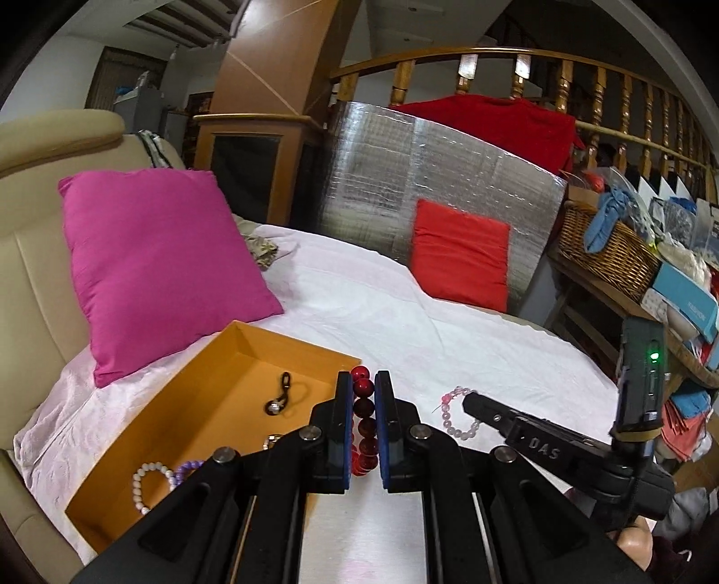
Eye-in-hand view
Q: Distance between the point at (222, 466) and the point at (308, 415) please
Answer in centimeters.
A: Somewhere around 29.0 cm.
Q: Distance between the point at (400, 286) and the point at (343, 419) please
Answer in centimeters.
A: Somewhere around 62.3 cm.
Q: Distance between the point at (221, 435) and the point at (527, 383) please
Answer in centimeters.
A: Somewhere around 56.1 cm.
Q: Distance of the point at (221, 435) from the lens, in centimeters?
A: 27.4 cm, roughly.
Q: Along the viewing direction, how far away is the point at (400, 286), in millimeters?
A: Roughly 691 mm from the viewpoint.
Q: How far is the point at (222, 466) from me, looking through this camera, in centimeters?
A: Around 6.1 cm.
